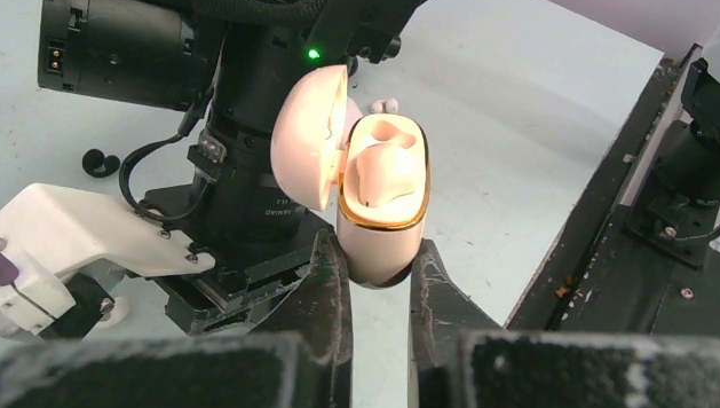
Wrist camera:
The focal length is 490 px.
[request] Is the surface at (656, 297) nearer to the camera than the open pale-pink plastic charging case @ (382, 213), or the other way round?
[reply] open pale-pink plastic charging case @ (382, 213)
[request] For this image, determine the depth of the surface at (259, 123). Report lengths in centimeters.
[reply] 21.0
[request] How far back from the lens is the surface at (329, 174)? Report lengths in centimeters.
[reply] 11.6
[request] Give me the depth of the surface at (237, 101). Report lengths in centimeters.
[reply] 20.7
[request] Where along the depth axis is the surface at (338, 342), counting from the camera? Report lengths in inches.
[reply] 2.9
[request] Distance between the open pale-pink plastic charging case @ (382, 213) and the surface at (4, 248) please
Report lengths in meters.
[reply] 0.152
